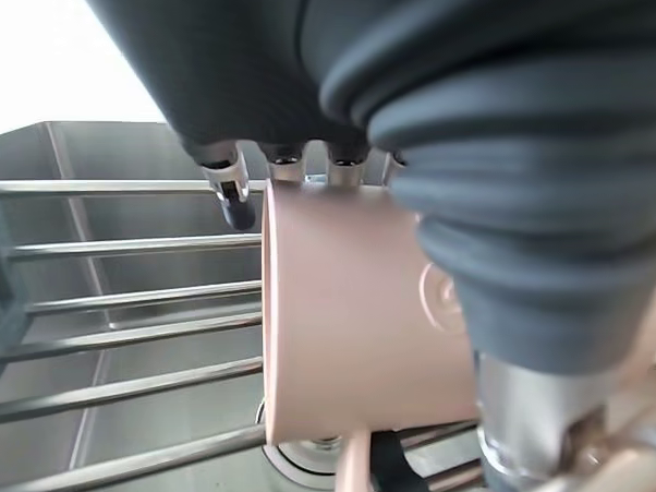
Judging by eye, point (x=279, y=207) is 106 mm from the camera.
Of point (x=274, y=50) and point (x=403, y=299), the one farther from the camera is point (x=403, y=299).
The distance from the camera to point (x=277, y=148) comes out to 144 mm.
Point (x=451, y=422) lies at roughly 103 mm from the camera.
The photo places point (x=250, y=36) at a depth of 70 mm.
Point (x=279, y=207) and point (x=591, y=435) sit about 94 mm from each other.
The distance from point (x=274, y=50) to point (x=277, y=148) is 72 mm.
